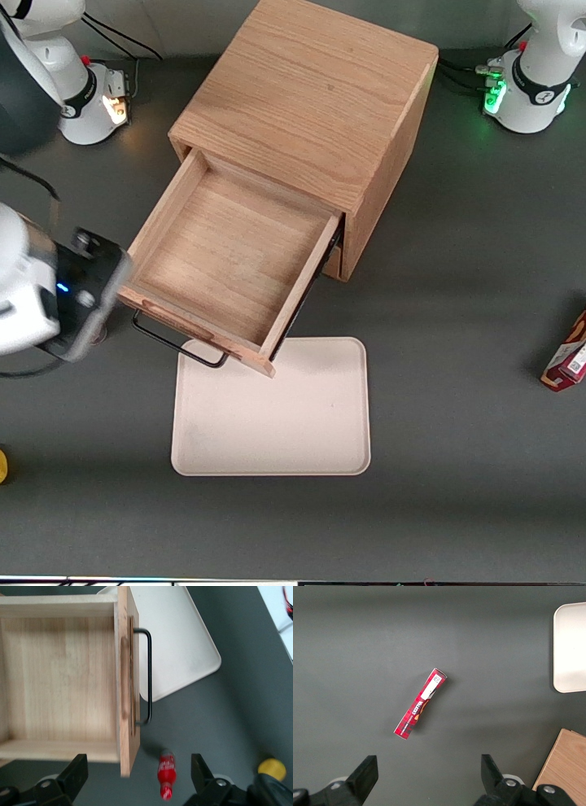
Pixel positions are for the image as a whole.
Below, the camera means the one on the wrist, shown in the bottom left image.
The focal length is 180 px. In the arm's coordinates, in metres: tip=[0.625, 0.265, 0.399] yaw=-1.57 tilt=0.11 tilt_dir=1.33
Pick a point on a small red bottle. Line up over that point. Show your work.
Small red bottle: at (166, 773)
Going straight down, the gripper lands at: (160, 699)
Offset right in the image ~ 0.022 m
Offset up in the image ~ -0.184 m
Image right, in the arm's axes = (cos(yaw), sin(yaw)) = (cos(-1.57), sin(-1.57)) = (0.001, -1.000)
Image up, in the arm's axes = (-sin(yaw), cos(yaw)) = (1.000, 0.001)
Move = offset right * image right + offset up * image up = 0.022 * (0.001, -1.000) + (-0.184) * (1.000, 0.001) = (-0.184, -0.022) m
Goal = tip + move = (0.625, 0.265) + (-0.184, -0.022) = (0.441, 0.243) m
Length of the move = sqrt((-0.184)**2 + (-0.022)**2) = 0.185 m
Lined up before the move (within 0.02 m)? 0.185 >= 0.02, so no
